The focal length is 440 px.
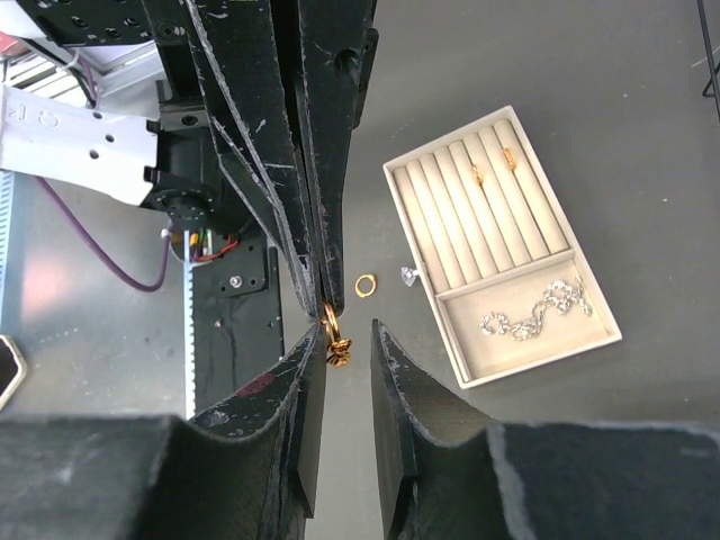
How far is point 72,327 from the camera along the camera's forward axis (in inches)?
23.26

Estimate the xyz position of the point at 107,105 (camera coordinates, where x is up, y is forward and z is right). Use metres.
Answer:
(0.253, 0.655, -0.379)

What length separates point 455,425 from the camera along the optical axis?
0.071 metres

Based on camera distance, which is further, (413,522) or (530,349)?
(530,349)

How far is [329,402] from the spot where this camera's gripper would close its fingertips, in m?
0.314

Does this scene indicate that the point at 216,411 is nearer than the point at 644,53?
Yes

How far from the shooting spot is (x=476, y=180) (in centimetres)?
41.6

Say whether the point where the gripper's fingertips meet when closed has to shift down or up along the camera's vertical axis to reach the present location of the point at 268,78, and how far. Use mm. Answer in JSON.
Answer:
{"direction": "up", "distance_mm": 72}

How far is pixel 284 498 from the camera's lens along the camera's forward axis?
0.219 ft

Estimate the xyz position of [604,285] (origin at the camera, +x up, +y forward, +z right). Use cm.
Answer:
(-1.0, 37.4, 20.9)

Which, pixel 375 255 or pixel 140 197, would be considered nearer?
pixel 140 197

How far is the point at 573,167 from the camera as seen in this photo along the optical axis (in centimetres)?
40.2

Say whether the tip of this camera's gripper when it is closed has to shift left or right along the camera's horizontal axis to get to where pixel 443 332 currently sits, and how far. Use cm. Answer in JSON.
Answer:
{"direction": "right", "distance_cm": 7.7}

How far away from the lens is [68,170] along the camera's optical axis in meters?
0.349

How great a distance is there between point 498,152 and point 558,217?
8.6 centimetres

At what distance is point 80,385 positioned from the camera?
56.5 cm

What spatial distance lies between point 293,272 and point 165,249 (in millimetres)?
455

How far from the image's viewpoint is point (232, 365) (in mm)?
487

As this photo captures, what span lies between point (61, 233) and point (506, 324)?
629 mm

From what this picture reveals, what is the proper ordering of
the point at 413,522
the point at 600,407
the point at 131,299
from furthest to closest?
the point at 131,299
the point at 600,407
the point at 413,522

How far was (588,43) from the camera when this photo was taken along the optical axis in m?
0.419

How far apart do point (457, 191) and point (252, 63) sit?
332 millimetres

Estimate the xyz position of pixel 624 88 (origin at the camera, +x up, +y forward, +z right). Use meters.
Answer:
(0.170, 0.399, 0.243)

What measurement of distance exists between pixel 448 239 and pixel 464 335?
0.300 ft

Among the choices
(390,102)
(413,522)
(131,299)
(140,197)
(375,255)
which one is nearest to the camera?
(413,522)

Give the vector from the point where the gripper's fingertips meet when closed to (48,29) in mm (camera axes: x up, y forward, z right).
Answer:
(134, 55, -142)

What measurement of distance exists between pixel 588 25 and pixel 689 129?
0.462ft
